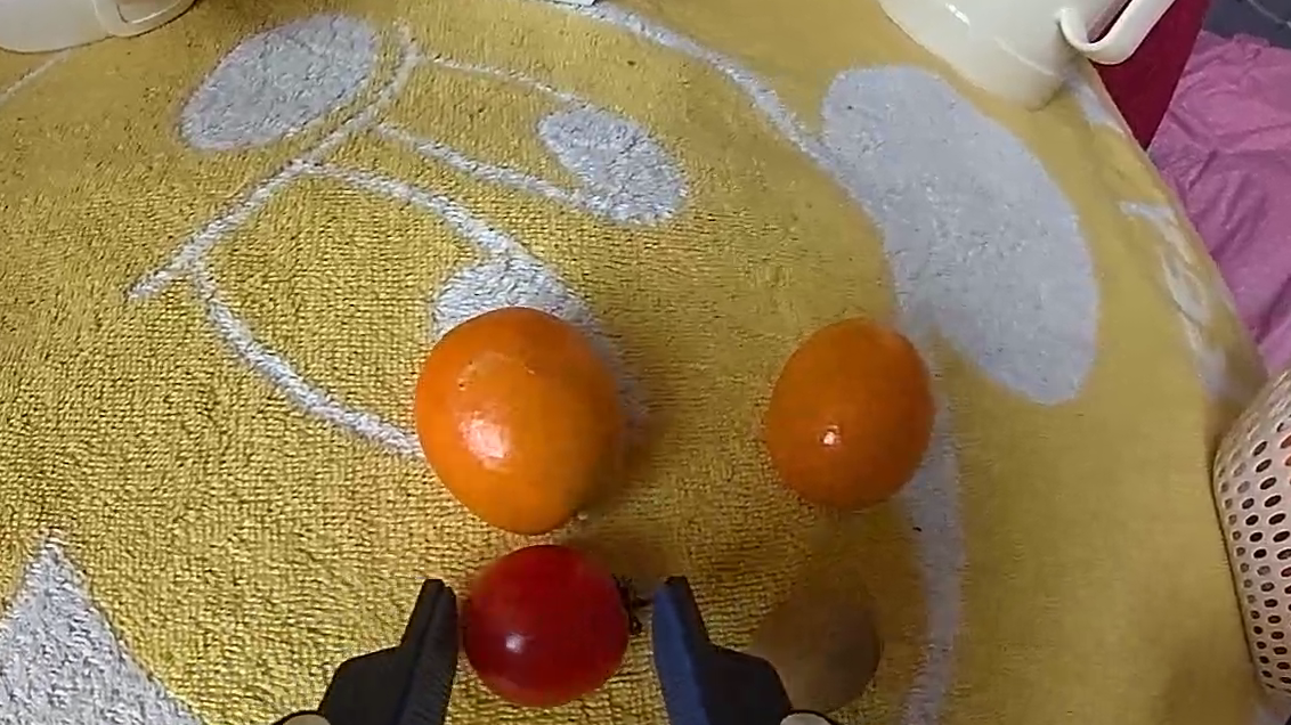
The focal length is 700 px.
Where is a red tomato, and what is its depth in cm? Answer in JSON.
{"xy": [547, 626], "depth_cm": 11.1}
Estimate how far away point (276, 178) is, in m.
0.158
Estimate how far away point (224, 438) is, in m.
0.134
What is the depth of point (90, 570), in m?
0.117
